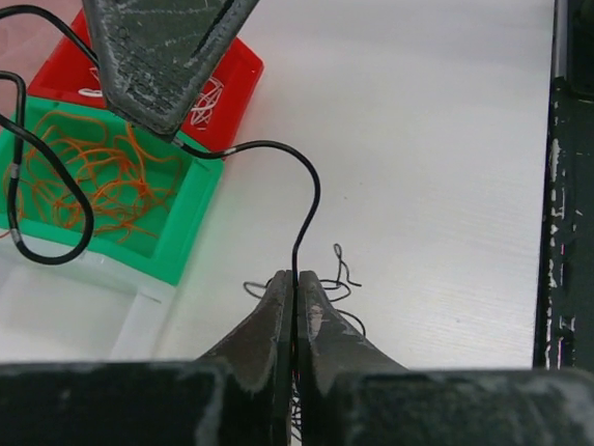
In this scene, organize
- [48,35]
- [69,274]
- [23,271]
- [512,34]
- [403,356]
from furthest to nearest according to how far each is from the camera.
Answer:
[512,34], [48,35], [23,271], [69,274], [403,356]

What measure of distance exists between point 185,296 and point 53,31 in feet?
0.99

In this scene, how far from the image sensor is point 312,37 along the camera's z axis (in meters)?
0.50

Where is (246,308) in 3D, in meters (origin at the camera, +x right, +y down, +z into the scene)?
(-0.043, 0.072, 0.379)

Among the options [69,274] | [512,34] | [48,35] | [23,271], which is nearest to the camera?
[69,274]

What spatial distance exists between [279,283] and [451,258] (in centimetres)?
28.7

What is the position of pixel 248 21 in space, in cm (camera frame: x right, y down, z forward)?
(-5.6, -23.4, 51.8)

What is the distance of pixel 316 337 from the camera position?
0.292ft

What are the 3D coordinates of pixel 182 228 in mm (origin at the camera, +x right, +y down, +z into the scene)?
(-95, 5, 374)

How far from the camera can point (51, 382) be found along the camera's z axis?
0.03 m

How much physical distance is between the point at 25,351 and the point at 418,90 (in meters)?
0.44

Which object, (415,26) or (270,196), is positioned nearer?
(270,196)

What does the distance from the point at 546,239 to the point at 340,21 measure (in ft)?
1.05

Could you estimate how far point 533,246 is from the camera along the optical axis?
37.9 centimetres

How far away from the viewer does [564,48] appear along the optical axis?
45.7cm

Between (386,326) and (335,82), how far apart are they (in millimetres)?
257

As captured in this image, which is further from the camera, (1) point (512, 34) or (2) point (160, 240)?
(1) point (512, 34)

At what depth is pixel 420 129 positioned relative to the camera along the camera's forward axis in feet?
1.44

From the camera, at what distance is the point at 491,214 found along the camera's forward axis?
394 mm

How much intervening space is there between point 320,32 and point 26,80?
0.30 metres

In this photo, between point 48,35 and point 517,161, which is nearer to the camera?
point 517,161

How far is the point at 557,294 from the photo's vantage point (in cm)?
36.1

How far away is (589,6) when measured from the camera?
0.44m
